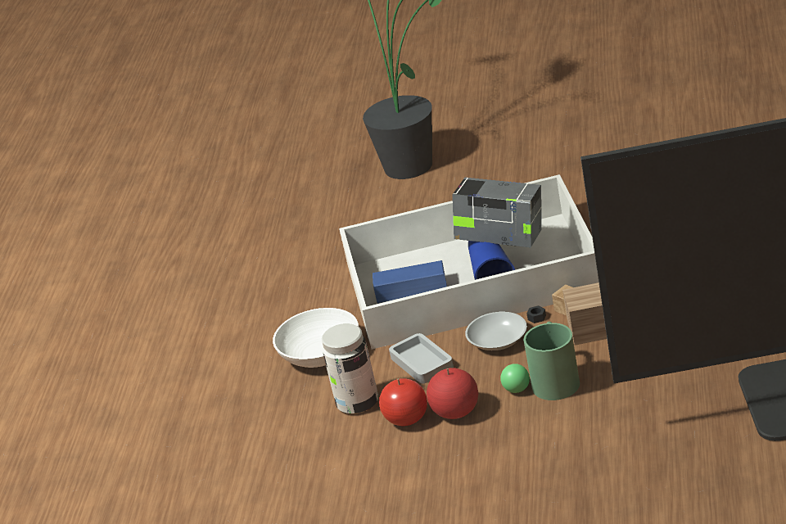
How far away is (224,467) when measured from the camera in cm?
267.0

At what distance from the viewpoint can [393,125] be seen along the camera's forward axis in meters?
3.23

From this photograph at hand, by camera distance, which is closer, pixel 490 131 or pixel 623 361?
pixel 623 361

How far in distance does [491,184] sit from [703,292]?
1.900ft

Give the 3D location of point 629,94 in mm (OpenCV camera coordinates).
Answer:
(441, -313, 3404)

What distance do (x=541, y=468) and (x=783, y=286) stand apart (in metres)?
0.42

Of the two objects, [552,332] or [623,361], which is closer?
[623,361]

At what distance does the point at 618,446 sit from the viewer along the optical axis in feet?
8.35

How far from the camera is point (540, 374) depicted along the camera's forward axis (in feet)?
8.67

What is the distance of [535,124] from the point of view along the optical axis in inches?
132.85

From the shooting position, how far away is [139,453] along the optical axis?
2.74 m

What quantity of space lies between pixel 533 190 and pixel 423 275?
223mm

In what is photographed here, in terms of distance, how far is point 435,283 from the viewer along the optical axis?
2941 mm

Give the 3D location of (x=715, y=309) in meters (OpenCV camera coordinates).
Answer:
(0.436, 0.065, 2.468)

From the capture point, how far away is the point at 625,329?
2477 millimetres

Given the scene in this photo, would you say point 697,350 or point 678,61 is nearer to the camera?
point 697,350

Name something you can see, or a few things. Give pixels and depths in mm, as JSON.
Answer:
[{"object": "mug", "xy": [552, 361], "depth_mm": 2623}, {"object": "ball", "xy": [515, 378], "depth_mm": 2666}]

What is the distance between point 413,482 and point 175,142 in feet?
4.06
